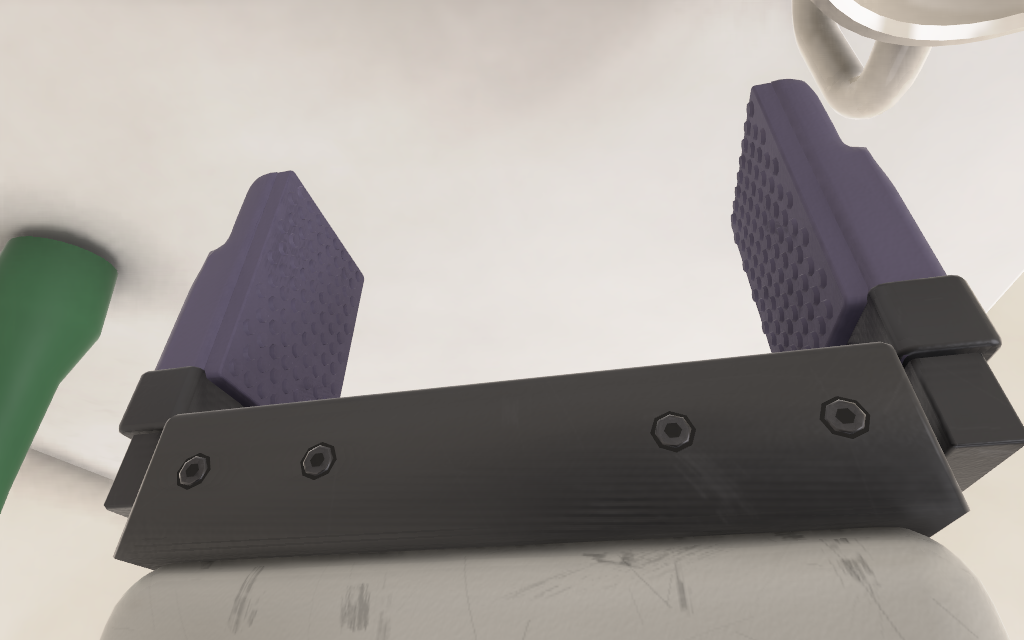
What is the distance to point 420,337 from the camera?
371 millimetres

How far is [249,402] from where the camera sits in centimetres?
9.9

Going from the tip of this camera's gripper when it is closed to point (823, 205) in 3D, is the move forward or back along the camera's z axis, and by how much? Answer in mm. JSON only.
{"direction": "back", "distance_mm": 43}

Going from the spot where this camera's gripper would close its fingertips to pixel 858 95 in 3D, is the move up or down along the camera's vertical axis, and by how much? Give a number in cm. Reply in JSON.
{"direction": "up", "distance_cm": 2.6}

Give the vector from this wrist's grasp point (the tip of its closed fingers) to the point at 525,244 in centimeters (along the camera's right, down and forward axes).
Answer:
(0.5, -1.2, 16.7)

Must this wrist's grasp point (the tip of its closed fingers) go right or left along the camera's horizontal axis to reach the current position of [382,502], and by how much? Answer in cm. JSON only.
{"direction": "left", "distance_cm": 1.8}

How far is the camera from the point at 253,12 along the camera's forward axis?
19.3cm

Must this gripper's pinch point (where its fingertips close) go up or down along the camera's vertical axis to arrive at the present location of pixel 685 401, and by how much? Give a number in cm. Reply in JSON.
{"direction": "down", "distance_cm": 3.8}

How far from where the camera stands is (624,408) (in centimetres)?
6.5

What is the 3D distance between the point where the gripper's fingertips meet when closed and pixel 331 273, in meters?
0.049

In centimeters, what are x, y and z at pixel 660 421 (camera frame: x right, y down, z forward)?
(1.7, 1.1, 6.3)

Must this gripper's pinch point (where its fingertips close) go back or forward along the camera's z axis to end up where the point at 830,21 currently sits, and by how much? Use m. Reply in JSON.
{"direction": "forward", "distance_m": 0.028}

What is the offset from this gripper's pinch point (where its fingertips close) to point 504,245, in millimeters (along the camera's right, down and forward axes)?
(-7, -11, 167)

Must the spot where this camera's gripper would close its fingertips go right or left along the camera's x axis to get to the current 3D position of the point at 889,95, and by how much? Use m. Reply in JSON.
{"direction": "right", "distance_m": 0.085}

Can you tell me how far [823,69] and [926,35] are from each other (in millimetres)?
49

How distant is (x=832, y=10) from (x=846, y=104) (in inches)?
1.87

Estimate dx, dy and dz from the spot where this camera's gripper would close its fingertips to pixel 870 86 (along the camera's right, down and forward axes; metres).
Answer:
(0.081, -0.026, 0.001)

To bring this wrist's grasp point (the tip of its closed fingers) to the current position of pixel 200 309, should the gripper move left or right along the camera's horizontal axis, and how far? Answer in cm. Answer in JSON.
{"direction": "left", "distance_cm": 5.9}

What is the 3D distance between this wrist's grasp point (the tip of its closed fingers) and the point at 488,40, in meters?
0.105
